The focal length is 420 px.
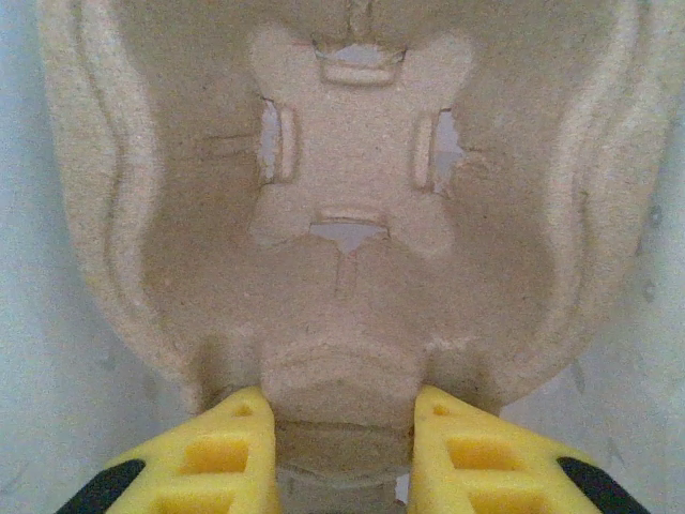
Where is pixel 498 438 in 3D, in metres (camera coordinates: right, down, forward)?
(0.025, 0.031, 0.070)

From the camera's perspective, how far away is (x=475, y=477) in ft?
0.193

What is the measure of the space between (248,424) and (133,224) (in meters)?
0.042

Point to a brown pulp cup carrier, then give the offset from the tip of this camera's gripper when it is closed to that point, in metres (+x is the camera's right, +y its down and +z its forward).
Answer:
(353, 214), offset (0.001, -0.046, 0.021)

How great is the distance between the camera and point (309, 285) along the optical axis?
0.323 feet

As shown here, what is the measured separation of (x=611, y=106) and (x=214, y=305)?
8.5 cm

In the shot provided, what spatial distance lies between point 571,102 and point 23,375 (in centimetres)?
16.9

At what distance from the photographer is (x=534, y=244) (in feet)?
0.270

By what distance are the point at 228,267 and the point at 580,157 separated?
77mm

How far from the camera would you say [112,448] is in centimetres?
14.4

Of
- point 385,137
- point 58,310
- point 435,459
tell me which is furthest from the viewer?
point 58,310

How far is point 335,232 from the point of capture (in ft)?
0.380

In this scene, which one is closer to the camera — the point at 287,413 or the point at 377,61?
the point at 287,413

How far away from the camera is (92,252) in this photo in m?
0.075

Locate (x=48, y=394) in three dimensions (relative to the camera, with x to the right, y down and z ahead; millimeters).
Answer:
(-99, 47, 137)

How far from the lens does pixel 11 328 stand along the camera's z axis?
0.129 metres

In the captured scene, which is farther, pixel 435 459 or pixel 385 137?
pixel 385 137

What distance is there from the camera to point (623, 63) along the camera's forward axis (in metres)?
0.067
